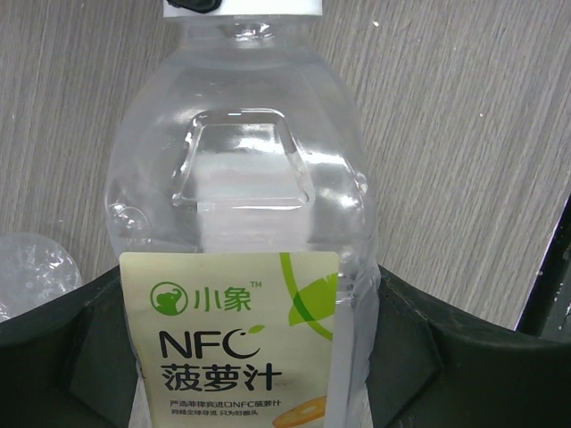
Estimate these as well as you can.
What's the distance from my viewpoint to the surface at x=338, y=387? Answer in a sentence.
From the viewpoint of this photo, the surface at x=338, y=387 is 10.6 cm away.

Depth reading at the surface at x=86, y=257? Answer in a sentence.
In this image, the depth of the surface at x=86, y=257 is roughly 25.2 cm.

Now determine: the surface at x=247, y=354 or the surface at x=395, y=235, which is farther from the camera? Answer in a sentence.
When the surface at x=247, y=354 and the surface at x=395, y=235 are compared by camera distance, the farther is the surface at x=395, y=235.

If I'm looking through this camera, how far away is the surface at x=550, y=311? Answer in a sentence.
The surface at x=550, y=311 lies at roughly 22.8 cm from the camera.

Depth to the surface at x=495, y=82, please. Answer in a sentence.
In camera coordinates, the surface at x=495, y=82 has a depth of 21.9 cm.

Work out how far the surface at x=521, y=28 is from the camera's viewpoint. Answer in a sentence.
The depth of the surface at x=521, y=28 is 21.5 cm.

